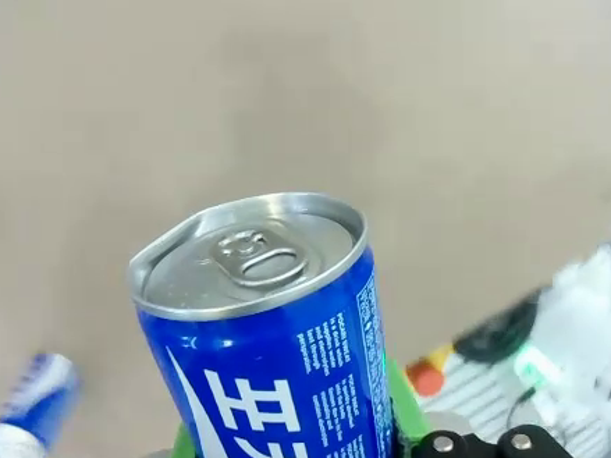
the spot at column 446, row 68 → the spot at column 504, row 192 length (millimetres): 136
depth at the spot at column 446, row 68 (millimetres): 441
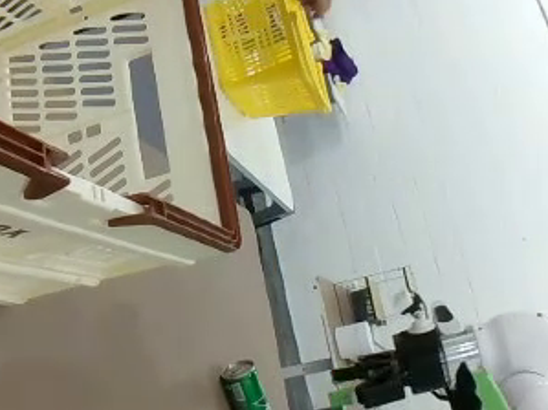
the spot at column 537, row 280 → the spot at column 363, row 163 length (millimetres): 1582
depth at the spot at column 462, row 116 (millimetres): 4868
